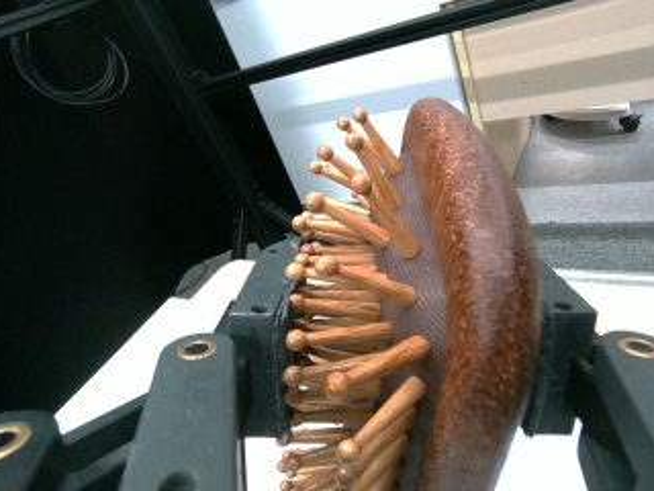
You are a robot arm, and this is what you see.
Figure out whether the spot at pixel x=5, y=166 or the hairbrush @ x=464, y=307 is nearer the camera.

The hairbrush @ x=464, y=307, by the look of it.

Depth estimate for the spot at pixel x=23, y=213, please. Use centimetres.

119.8 centimetres.

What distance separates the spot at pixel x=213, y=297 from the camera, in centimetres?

54.5 centimetres from the camera.

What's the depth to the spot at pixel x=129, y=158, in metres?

I'd say 1.390 metres.

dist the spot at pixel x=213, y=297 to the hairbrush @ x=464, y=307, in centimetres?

It's about 51.1 centimetres.

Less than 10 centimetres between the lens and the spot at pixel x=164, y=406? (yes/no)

Yes.

